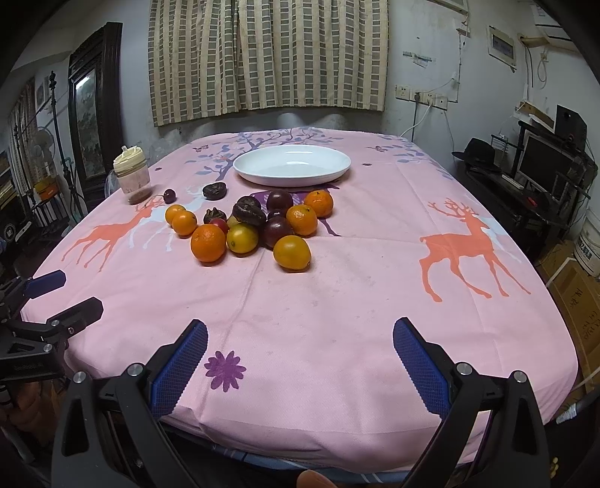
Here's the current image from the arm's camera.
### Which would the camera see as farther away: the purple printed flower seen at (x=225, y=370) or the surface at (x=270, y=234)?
The surface at (x=270, y=234).

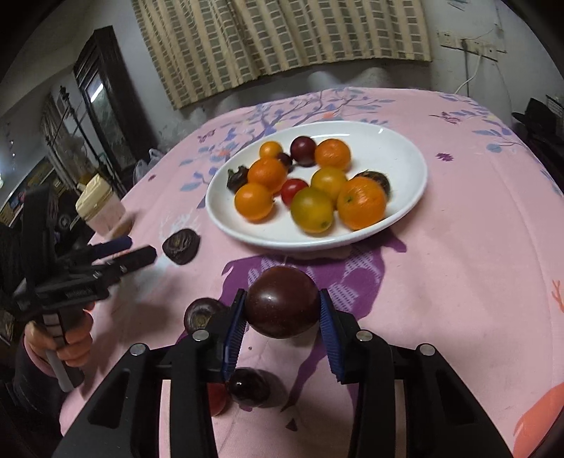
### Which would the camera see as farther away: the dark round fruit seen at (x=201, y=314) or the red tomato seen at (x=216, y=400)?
The dark round fruit.

